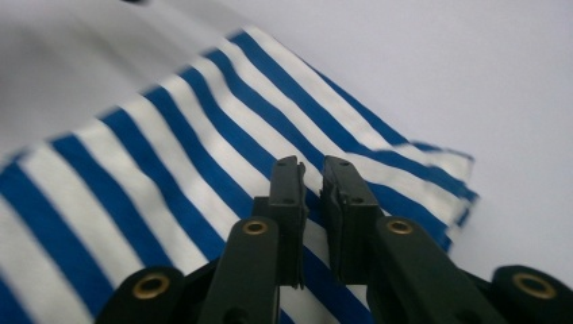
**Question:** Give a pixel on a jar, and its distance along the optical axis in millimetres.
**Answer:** can't see any jar

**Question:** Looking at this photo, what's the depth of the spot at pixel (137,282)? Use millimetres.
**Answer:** 55

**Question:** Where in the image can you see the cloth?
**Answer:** (168,155)

